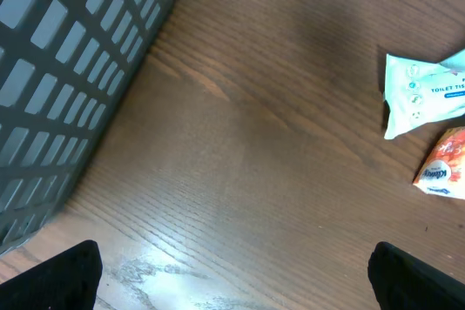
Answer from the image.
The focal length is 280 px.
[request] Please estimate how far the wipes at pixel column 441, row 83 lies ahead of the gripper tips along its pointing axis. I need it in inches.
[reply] 8.2
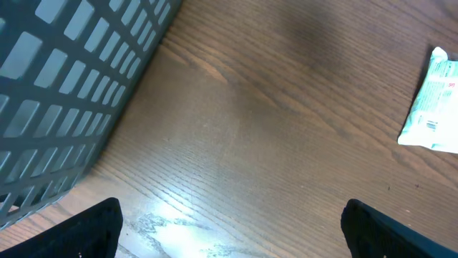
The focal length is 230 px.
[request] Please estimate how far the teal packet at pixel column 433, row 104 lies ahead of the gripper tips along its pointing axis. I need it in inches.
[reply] 8.6
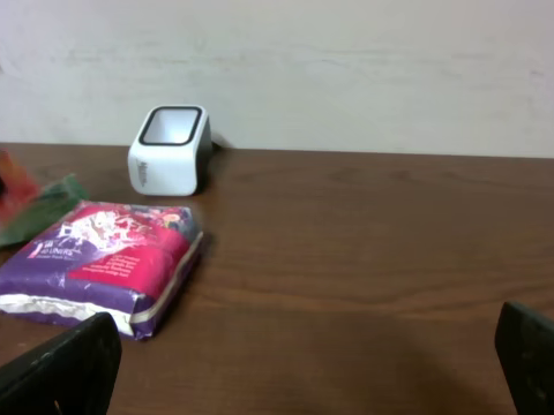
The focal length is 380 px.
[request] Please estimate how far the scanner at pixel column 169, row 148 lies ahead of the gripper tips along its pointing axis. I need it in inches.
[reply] 14.9
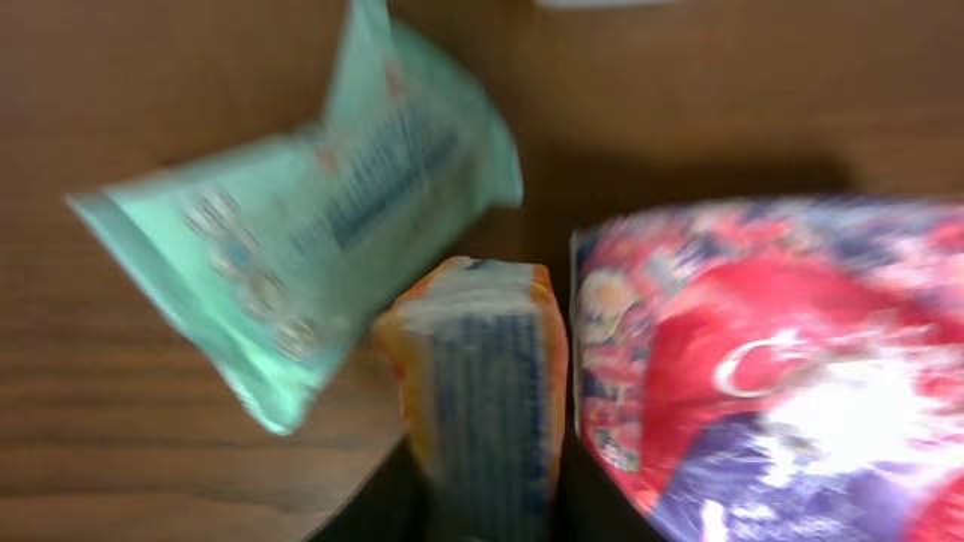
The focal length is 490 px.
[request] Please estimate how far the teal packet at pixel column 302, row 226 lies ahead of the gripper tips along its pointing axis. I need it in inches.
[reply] 2.5
